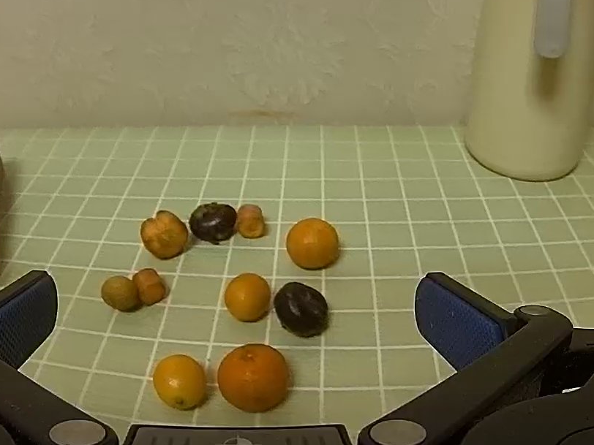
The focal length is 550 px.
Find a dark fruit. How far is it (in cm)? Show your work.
Pixel: (301, 307)
Opposite edges: (273, 300), (328, 319)
Apparent span = sqrt((328 - 273)**2 + (319 - 300)**2) = 58 px
True span ~ 3.9 cm
Depth = focal length * true span / apparent span = 550 * 3.9 / 58 = 37.0 cm
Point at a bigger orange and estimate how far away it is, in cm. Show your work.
Pixel: (313, 245)
Opposite edges: (285, 243), (339, 243)
Apparent span = 339 - 285 = 54 px
True span ~ 4.0 cm
Depth = focal length * true span / apparent span = 550 * 4.0 / 54 = 40.7 cm
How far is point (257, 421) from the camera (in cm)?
29.4
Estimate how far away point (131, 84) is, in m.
0.637
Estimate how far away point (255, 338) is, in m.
0.352
